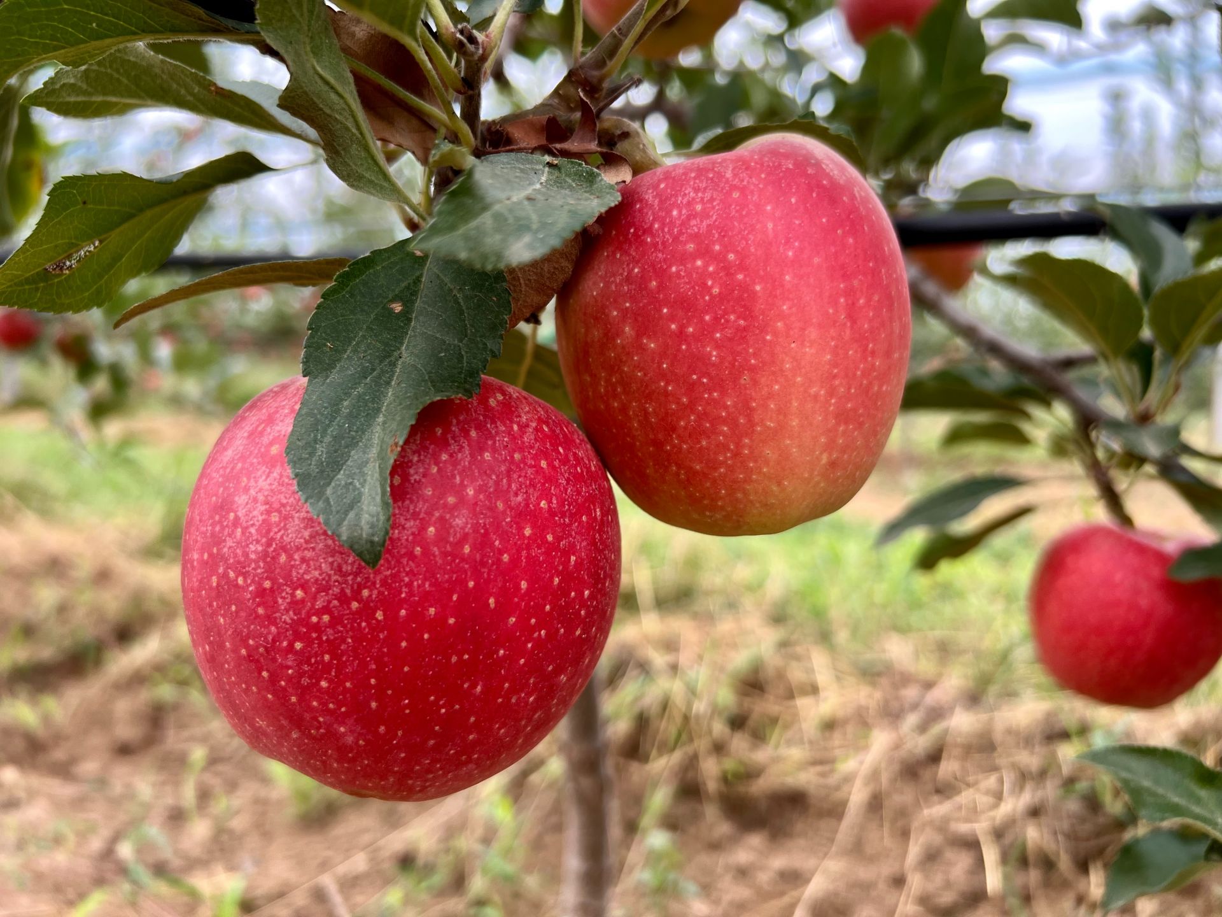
How wide is the red apple seen at x=413, y=616 where the fingers would close on it? Use cm. Roughly is fine.
Answer: ~8 centimetres
What is the distance between the red apple seen at x=413, y=616 and the green leaf seen at x=384, y=377, measured point to point? Use cm. Roughly is fine.
Answer: ~4 centimetres
Depth reading at the sunlit leaf seen at x=148, y=91? Use cm. Roughly is fine.
Answer: ~28 centimetres
